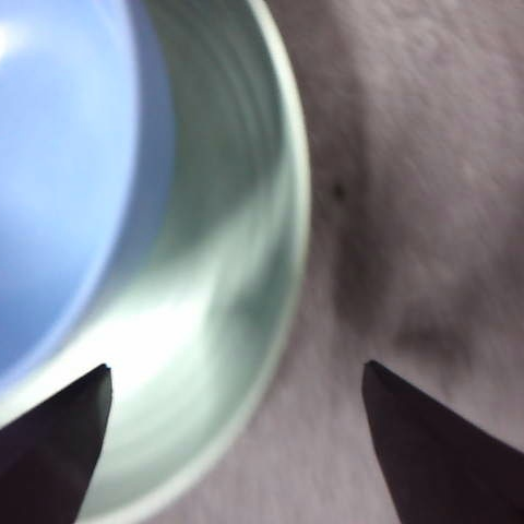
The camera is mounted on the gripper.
how do i move the hand so it points straight at the blue bowl at pixel (26, 119), left/right and up/down
Left: 7 cm, then up: 6 cm
Question for the scene: gripper goes 3 cm ahead in its facing direction — is the blue bowl at pixel (26, 119) still beyond it? Reply YES or NO.
YES
